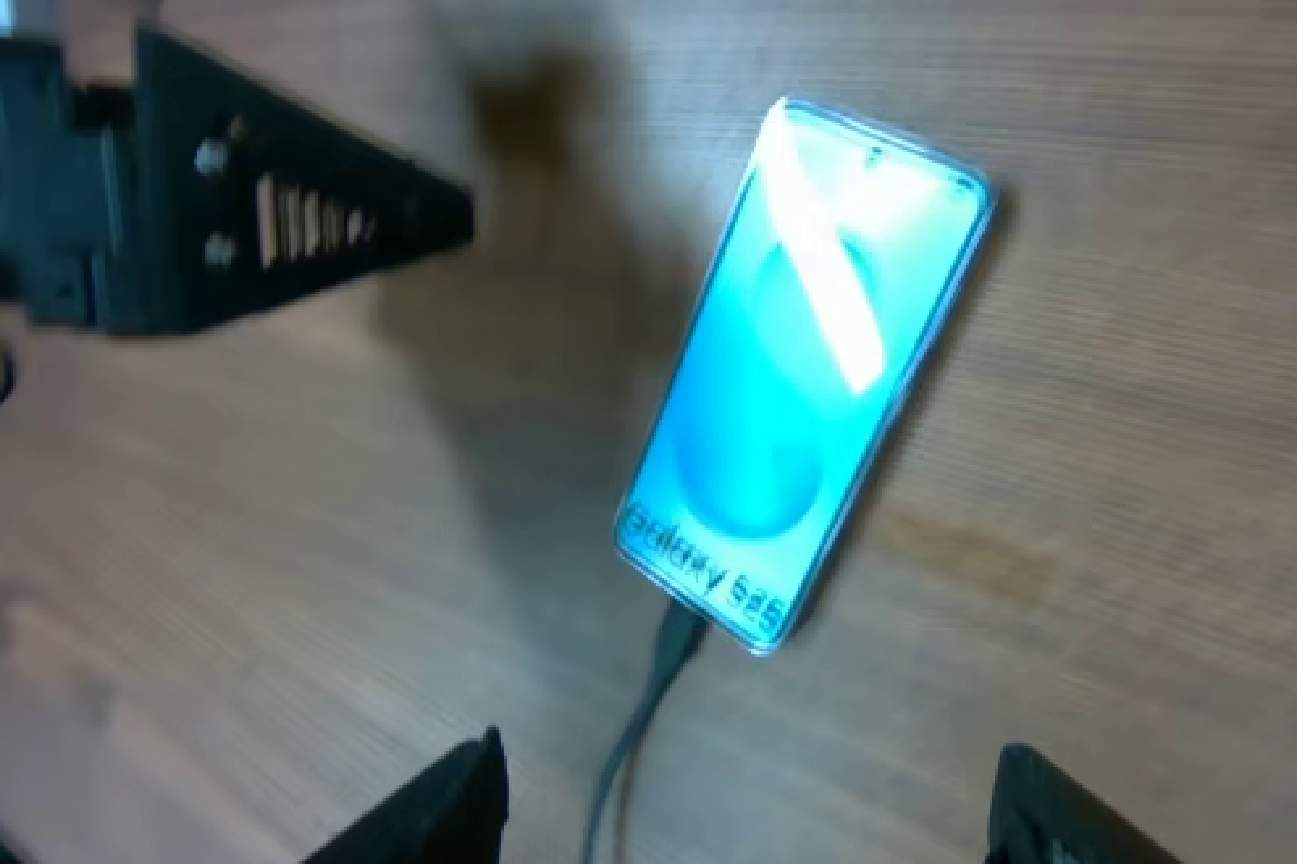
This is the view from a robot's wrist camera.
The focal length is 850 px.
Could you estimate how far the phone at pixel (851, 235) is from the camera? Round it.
Roughly 23 centimeters.
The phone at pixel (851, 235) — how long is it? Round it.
Roughly 15 centimeters.
